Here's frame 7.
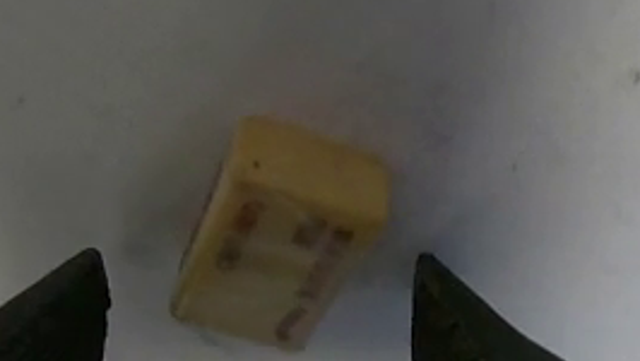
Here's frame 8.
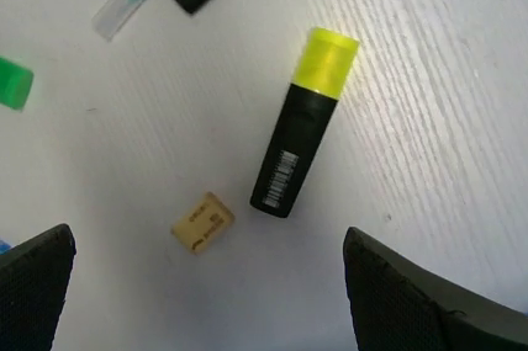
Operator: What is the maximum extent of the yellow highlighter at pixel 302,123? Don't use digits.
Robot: One hundred four millimetres
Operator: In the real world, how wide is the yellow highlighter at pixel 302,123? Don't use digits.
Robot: Twenty-five millimetres
